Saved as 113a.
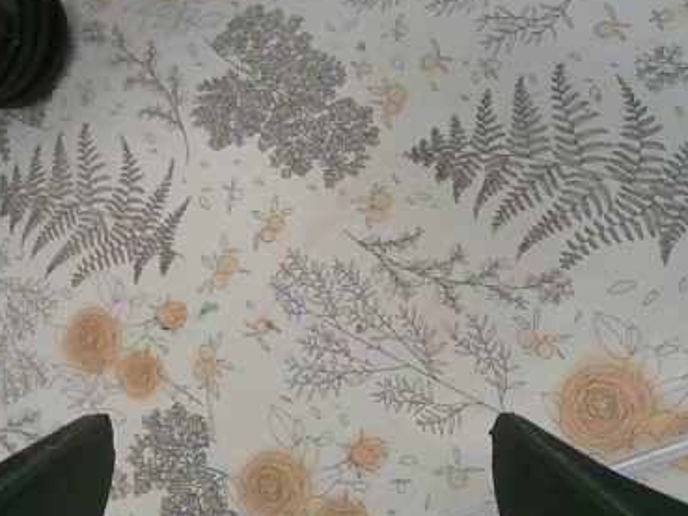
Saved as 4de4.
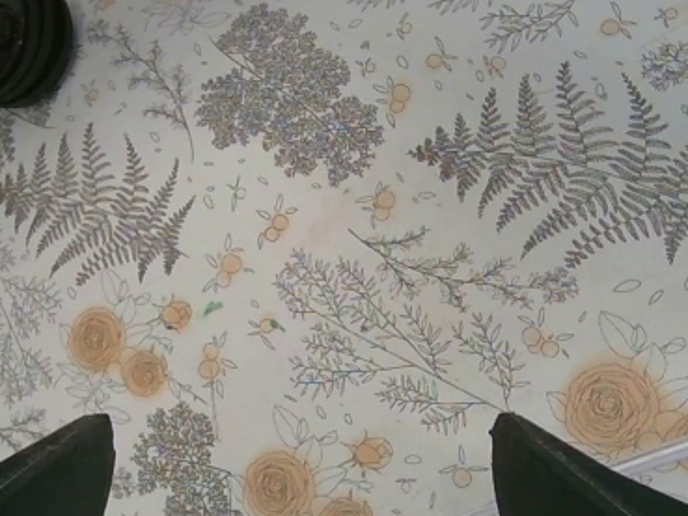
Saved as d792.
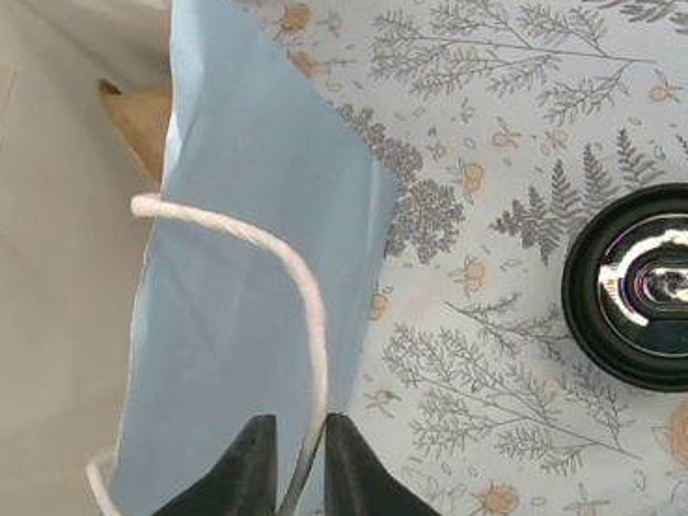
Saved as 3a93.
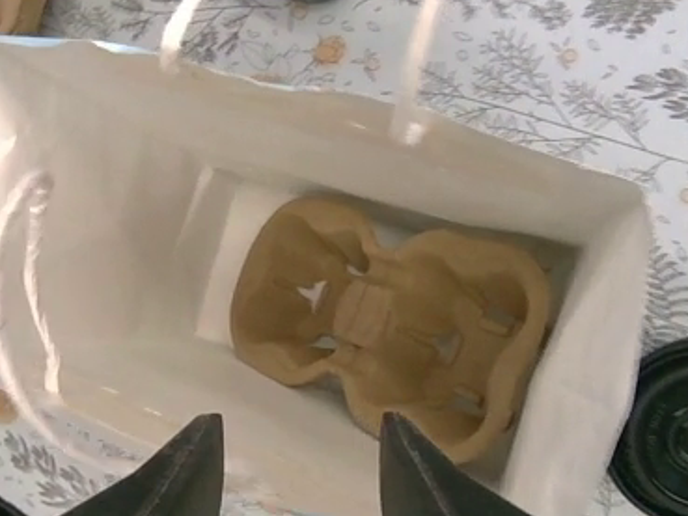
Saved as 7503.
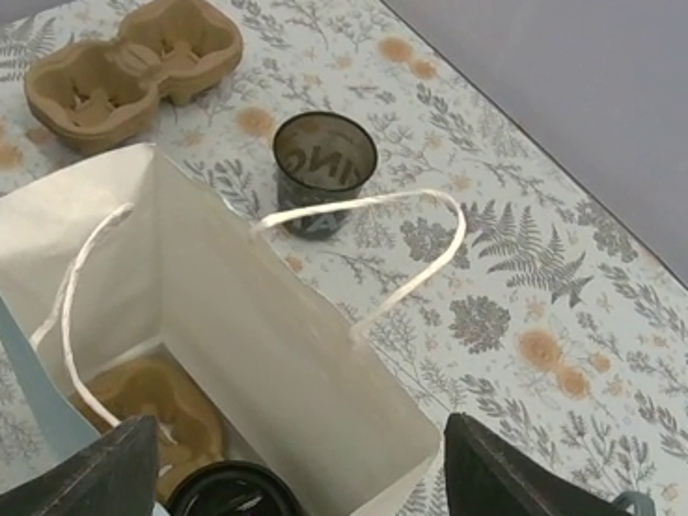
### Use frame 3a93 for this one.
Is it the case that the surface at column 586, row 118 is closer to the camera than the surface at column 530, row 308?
nope

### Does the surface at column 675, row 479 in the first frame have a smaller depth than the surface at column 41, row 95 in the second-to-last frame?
nope

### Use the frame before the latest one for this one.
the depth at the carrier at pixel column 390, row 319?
375mm

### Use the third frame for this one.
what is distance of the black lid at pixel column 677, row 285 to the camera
310mm

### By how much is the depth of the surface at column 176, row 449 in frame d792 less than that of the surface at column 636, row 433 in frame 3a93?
90mm

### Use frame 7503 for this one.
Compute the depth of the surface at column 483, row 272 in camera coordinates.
707mm

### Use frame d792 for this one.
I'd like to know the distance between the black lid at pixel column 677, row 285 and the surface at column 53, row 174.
270mm

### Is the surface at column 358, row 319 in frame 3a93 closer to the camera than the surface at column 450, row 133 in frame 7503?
yep

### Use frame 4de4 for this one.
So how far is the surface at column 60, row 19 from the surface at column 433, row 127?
248mm

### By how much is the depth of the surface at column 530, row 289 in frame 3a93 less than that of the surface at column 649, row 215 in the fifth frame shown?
443mm

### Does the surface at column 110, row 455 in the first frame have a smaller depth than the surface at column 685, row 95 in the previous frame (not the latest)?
yep

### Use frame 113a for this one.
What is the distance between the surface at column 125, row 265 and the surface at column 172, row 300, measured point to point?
40mm

